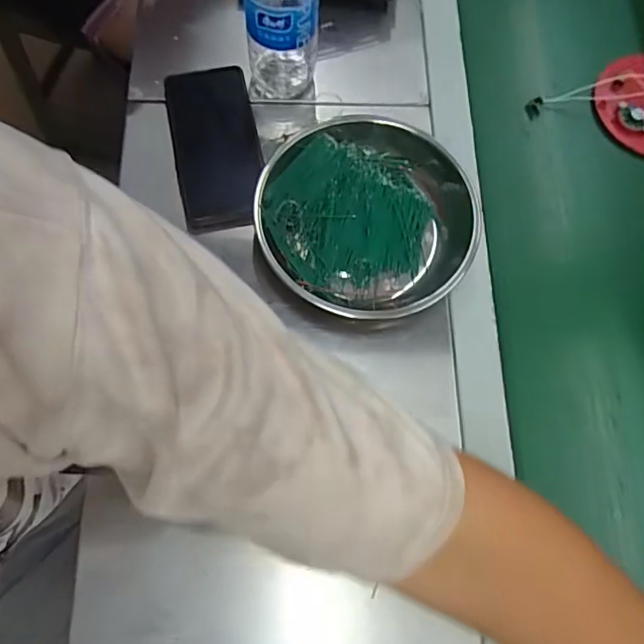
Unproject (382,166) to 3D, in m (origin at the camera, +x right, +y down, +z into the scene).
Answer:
(0.056, -0.145, 0.490)

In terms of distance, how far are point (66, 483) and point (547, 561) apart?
12.42 inches

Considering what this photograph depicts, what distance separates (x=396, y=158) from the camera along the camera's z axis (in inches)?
19.43

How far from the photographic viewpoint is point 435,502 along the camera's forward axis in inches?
9.30

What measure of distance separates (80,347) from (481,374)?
1.258 ft

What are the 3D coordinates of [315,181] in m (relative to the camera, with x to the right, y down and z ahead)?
(-0.006, -0.125, 0.466)

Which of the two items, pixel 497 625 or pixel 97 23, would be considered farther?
pixel 97 23

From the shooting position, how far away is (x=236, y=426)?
0.184 metres

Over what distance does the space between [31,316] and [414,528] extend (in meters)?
0.178

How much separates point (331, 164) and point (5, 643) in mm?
542

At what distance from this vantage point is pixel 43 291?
14.0cm

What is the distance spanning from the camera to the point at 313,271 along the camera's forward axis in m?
0.456

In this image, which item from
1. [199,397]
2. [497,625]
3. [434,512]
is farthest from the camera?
[497,625]

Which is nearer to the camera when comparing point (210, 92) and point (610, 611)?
point (610, 611)

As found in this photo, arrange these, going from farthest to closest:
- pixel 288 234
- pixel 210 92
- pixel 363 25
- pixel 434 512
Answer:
pixel 363 25, pixel 210 92, pixel 288 234, pixel 434 512

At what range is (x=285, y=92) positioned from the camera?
525 millimetres

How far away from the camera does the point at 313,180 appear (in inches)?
18.39

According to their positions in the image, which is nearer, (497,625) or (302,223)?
(497,625)

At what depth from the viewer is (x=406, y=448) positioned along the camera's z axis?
24.0 cm

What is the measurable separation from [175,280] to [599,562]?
0.818 feet

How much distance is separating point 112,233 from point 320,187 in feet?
1.077

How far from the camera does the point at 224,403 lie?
0.183m

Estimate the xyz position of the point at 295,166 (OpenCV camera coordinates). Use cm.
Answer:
(-2.4, -13.8, 46.9)
